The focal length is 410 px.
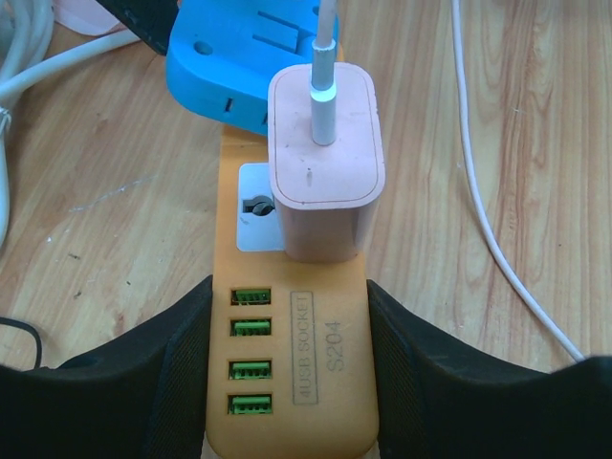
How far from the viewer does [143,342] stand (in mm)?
85

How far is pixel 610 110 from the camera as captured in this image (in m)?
0.180

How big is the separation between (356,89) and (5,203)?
0.569 feet

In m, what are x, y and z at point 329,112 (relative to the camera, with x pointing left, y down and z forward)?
(-0.005, -0.026, 0.093)

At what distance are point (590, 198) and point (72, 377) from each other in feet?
0.604

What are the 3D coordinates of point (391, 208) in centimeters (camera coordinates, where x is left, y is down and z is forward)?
(-3.5, -0.8, 17.2)

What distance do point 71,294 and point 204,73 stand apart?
114 millimetres

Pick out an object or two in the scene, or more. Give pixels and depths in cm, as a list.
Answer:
- orange socket strip [295,382]: 11.6 cm
- pink charger plug [324,182]: 9.6 cm

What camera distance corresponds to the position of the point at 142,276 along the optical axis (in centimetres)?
17.2

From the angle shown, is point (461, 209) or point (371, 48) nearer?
point (461, 209)

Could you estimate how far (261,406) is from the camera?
11.6 cm

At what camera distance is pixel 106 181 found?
0.638 ft

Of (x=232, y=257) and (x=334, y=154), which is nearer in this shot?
(x=334, y=154)

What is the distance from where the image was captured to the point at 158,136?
0.663ft

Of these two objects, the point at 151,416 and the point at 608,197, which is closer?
the point at 151,416

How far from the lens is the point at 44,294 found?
0.174 metres

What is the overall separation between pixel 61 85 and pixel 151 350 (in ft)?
0.676

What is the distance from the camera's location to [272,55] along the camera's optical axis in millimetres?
133
